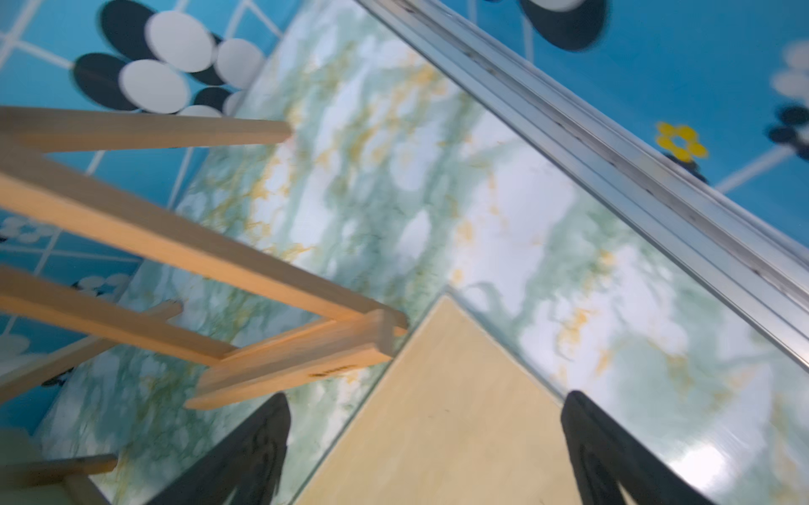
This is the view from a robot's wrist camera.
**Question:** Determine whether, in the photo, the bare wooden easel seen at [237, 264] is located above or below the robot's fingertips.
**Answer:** Above

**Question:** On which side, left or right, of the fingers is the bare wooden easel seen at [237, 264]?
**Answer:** Left

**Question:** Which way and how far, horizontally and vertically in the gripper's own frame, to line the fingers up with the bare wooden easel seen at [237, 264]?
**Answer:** 8.7 cm to the left and 2.2 cm up

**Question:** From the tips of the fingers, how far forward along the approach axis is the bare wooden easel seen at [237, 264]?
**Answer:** Around 5.3 cm

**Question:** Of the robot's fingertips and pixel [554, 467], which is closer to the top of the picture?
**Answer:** The robot's fingertips

